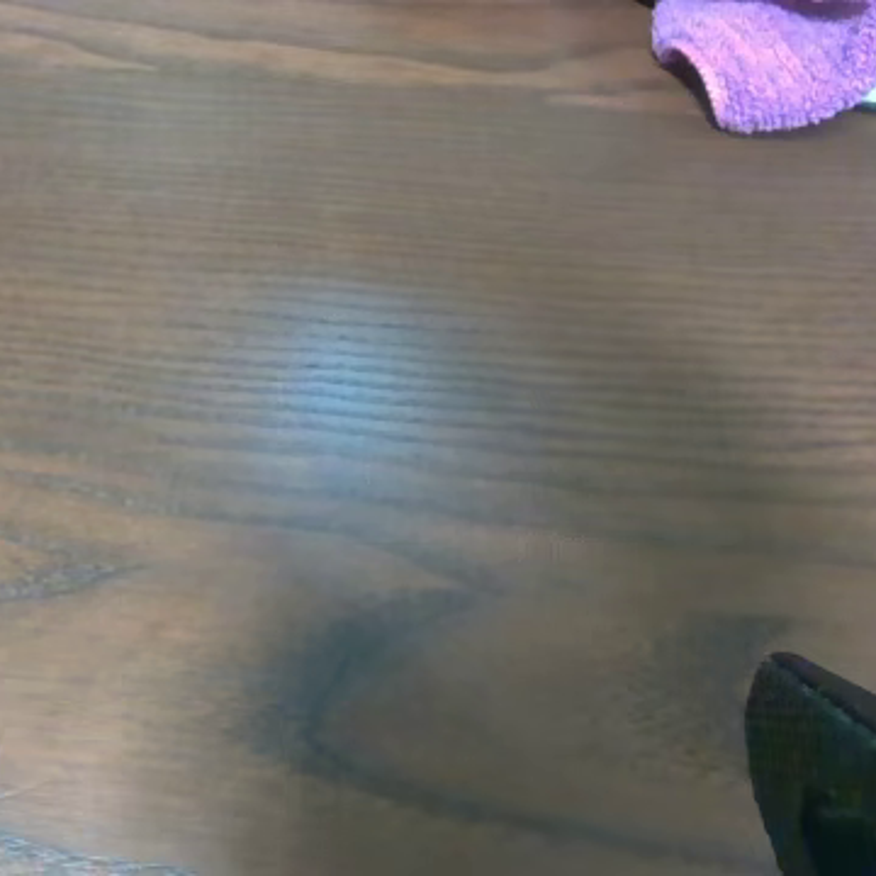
how much left or right till im lined up with the purple cloth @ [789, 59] -> 14.5 centimeters right
I need the approach-axis distance from the fingertips to the purple cloth. -> 21.7 centimeters
Say whether I should move up or down, in my camera's view, to point at the purple cloth. -> Up
